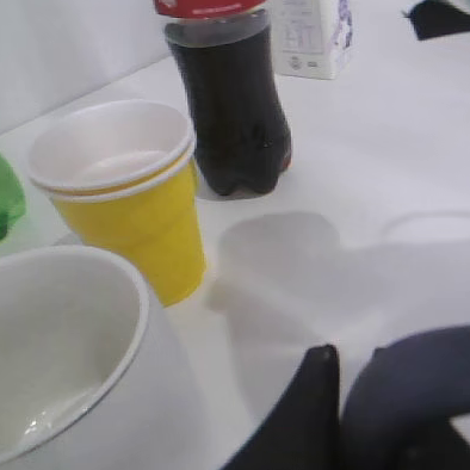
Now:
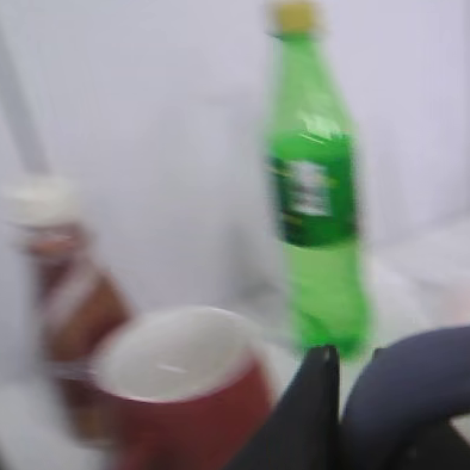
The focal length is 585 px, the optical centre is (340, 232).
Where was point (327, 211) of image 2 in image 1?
out of view
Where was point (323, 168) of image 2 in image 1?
out of view
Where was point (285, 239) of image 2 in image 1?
out of view
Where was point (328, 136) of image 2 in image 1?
out of view
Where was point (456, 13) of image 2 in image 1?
out of view
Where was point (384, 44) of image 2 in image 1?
out of view
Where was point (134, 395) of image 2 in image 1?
out of view
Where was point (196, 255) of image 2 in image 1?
out of view
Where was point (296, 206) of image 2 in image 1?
out of view
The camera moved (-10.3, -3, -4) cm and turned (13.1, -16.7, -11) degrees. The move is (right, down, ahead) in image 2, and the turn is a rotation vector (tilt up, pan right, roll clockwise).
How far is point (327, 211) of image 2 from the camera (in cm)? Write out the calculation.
Match in image 1: out of view, so can't triangulate
Depth ≈ 37.1 cm
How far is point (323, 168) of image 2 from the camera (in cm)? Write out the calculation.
Match in image 1: out of view, so can't triangulate
Depth ≈ 35.9 cm
